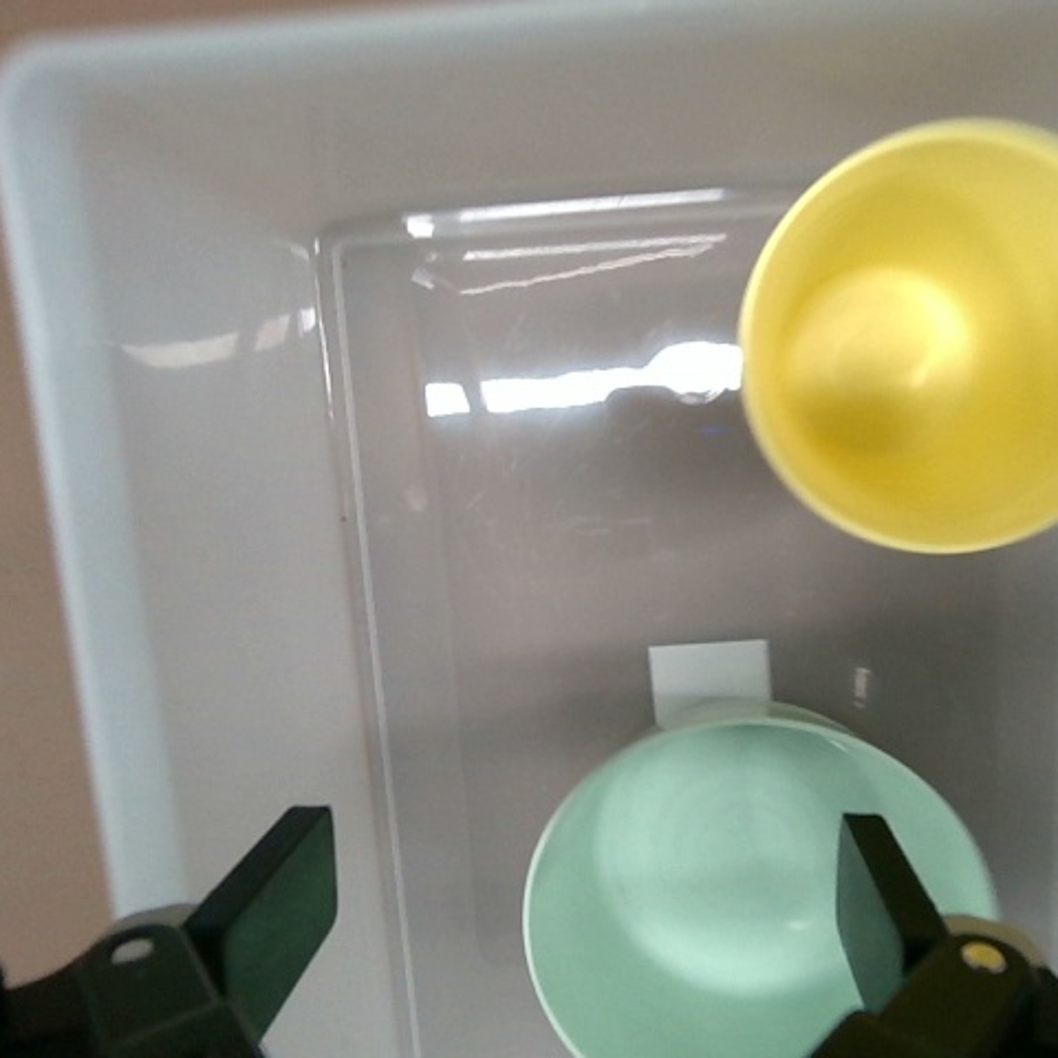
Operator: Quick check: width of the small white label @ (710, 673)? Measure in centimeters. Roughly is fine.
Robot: approximately 2 centimeters
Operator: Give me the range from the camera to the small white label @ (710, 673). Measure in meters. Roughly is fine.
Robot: approximately 0.26 meters
